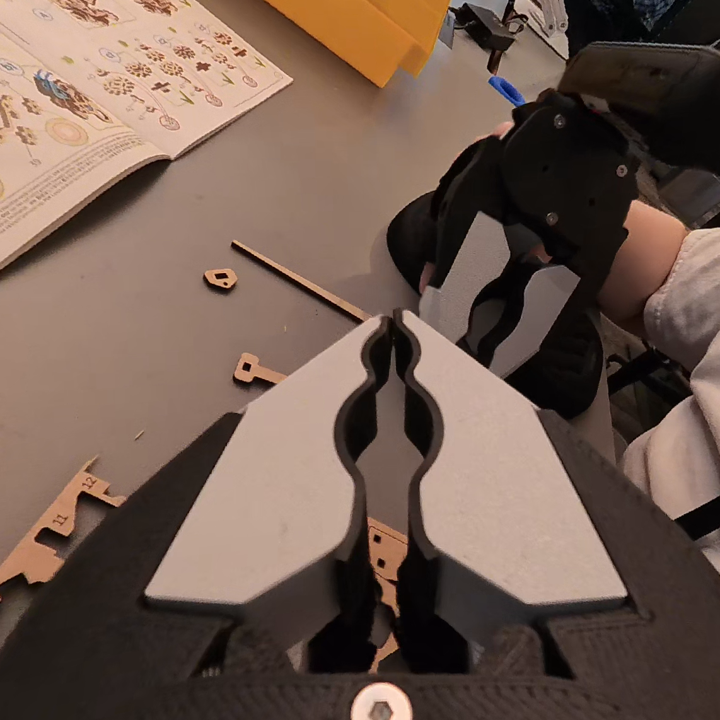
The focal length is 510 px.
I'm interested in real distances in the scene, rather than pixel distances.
The distance separating the point at (x=79, y=74) and the point at (x=195, y=458) is roughly 26 centimetres.
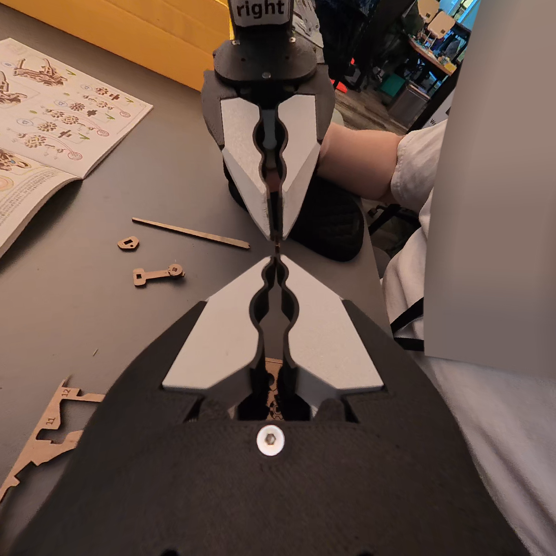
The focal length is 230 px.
The distance separating the point at (x=22, y=148) and the point at (x=152, y=403) is roughly 26 centimetres.
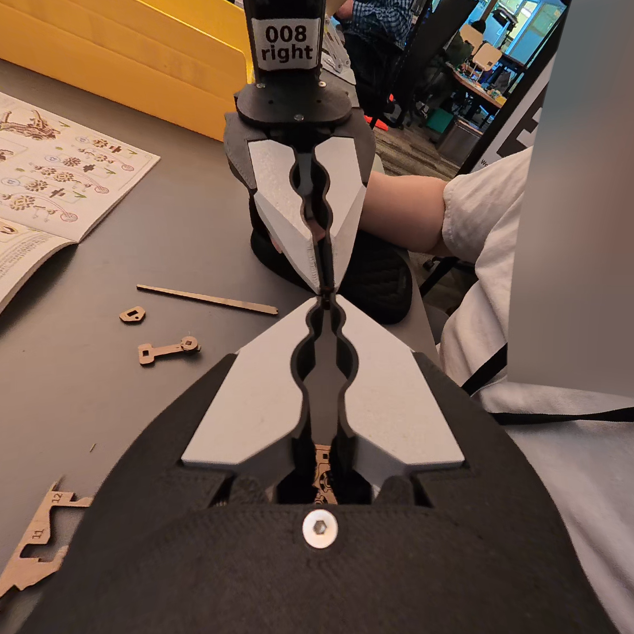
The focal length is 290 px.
The distance separating the point at (x=228, y=55) and the point at (x=162, y=426) is roughly 40 centimetres.
